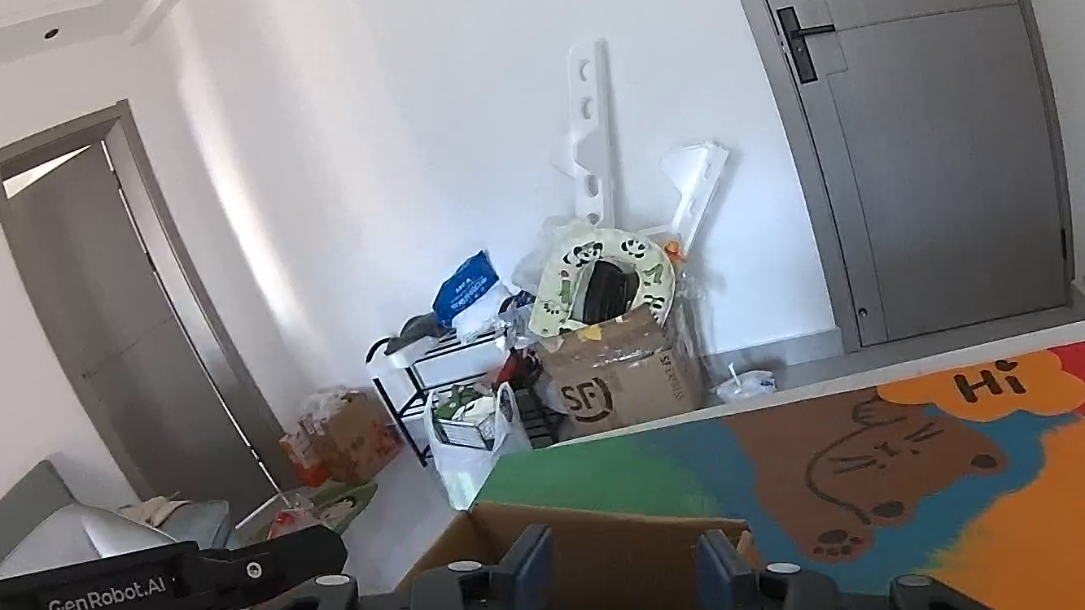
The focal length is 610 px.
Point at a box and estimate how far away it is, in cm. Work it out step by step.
Location: (625, 371)
Edge pixels: (558, 388), (691, 352)
Size in pixels = √((691 - 558)² + (388 - 352)²) = 138 px
Real size ≈ 41.3 cm
Depth = focal length × real size / size in pixels = 610 × 41.3 / 138 = 182.6 cm
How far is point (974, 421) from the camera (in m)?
0.366
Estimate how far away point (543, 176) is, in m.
1.811
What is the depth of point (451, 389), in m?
1.937
